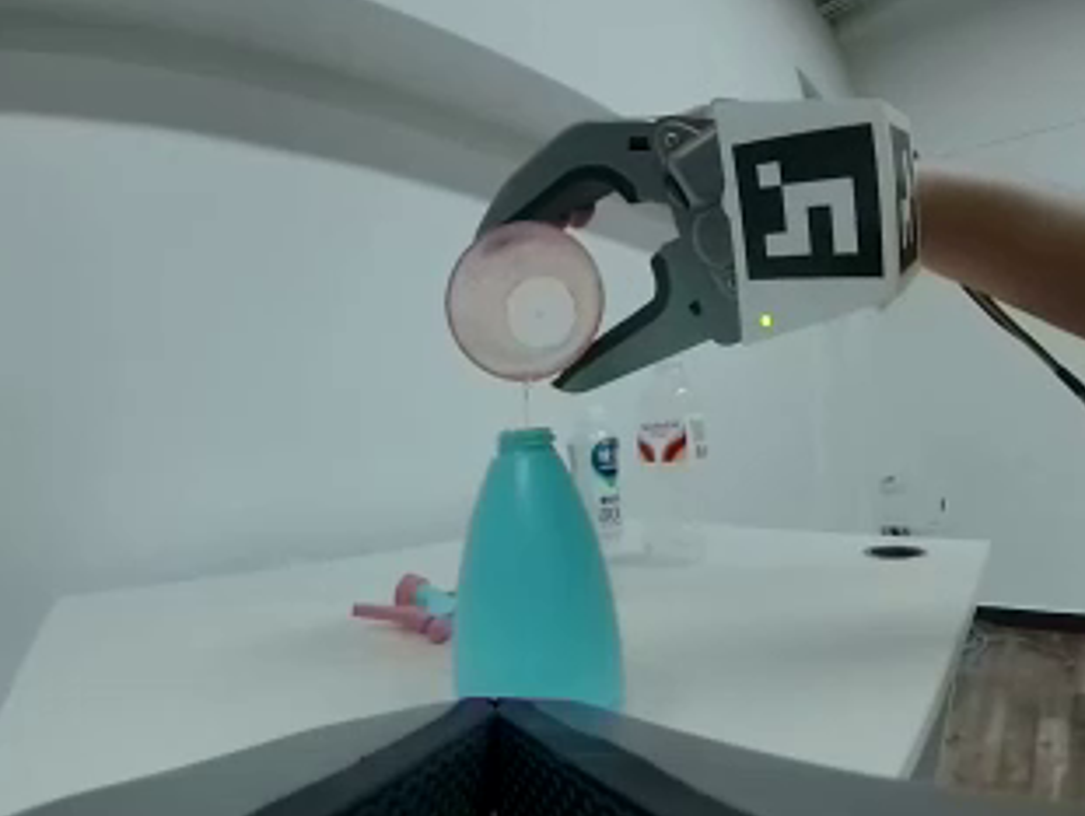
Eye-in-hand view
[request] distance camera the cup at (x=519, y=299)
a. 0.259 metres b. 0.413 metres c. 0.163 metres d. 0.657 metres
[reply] a
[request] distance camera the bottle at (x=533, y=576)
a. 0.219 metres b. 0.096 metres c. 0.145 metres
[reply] a
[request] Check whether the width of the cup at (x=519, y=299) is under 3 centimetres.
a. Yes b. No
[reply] b
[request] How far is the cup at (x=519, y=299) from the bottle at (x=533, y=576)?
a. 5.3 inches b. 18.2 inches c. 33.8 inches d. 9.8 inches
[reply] a
